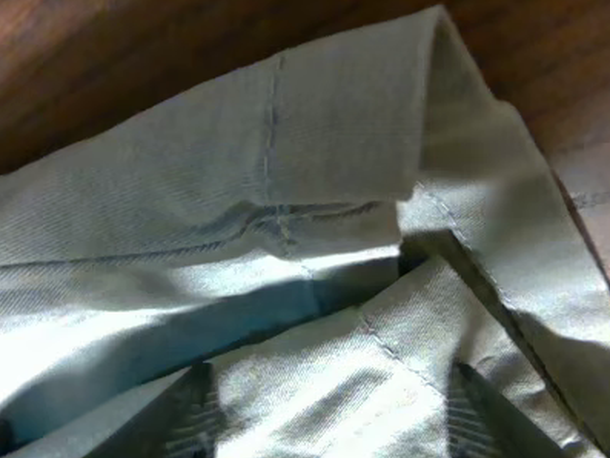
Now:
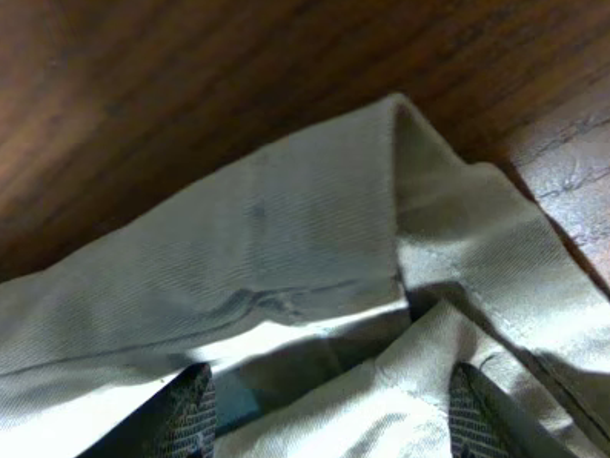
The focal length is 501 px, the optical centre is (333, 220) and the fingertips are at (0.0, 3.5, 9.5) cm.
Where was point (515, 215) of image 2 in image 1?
[523, 168]
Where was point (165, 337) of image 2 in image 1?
[147, 249]
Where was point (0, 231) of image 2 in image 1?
out of view
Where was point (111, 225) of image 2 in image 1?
[93, 131]
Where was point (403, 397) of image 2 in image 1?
[383, 352]
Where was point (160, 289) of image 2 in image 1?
[150, 193]
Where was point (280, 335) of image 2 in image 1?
[268, 266]
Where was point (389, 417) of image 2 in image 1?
[366, 373]
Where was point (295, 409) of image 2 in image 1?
[269, 346]
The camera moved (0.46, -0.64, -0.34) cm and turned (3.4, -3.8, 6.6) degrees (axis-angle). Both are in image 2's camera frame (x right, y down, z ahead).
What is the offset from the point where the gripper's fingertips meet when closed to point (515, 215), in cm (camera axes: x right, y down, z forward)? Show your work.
Same point in image 1: (523, 168)
Lens distortion: small
With the camera's turn undone = (523, 168) rotated by (-3.4, 3.8, -6.6) degrees = (555, 173)
Shift in y = 173 - 215 = -42 px
Pixels from centre = 173 - 220 = -47 px
Depth = (focal length * move down - pixels from centre * move ahead) / shift = (501 * (-0.64) - (-47) * (-0.34)) / (-42) = (-320.64 - 15.98) / (-42) = -336.62 / (-42) = 8.0 cm
Right of the camera = (x - centre x) * depth / focal length = (515 - 333) * 8.0 / 501 = 2.9 cm
Down from the camera = (y - centre y) * depth / focal length = (215 - 220) * 8.0 / 501 = -0.1 cm
From the fingertips = (right, down, depth) - fingertips = (2.9, -0.1, 8.0) - (0.0, 3.5, 9.5) = (2.9, -3.6, -1.5) cm
Would the fingertips close on that exact spot? no
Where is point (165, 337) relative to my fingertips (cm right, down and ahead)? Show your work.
Same point in image 1: (147, 249)
Lens distortion: small
With the camera's turn undone = (147, 249) rotated by (-3.4, 3.8, -6.6) degrees = (189, 297)
Shift in y = 297 - 337 = -40 px
Pixels from centre = 297 - 220 = 77 px
Depth = (focal length * move down - pixels from centre * move ahead) / shift = (501 * (-0.64) - 77 * (-0.34)) / (-40) = (-320.64 - (-26.18)) / (-40) = -294.46 / (-40) = 7.4 cm
Right of the camera = (x - centre x) * depth / focal length = (165 - 333) * 7.4 / 501 = -2.5 cm
Down from the camera = (y - centre y) * depth / focal length = (337 - 220) * 7.4 / 501 = 1.7 cm
From the fingertips = (right, down, depth) - fingertips = (-2.5, 1.7, 7.4) - (0.0, 3.5, 9.5) = (-2.5, -1.8, -2.1) cm
Would the fingertips close on that exact spot? no
